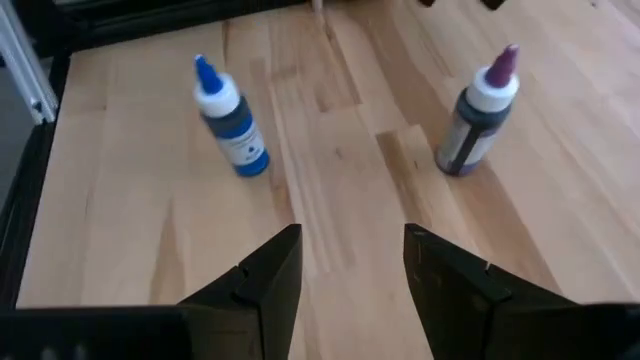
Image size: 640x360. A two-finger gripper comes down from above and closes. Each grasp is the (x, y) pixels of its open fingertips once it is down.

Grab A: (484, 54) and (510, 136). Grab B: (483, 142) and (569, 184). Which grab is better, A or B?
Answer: A

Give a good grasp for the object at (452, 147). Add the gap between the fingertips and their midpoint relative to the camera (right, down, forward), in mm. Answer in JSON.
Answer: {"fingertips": [[453, 79], [528, 108]], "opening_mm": 49, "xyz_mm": [105, -56, 207]}

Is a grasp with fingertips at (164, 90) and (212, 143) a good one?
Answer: No

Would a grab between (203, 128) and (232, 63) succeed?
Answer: Yes

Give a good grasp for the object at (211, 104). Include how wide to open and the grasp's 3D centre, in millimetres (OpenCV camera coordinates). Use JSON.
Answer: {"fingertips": [[171, 124], [260, 69]], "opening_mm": 71, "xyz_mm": [-74, -58, 219]}

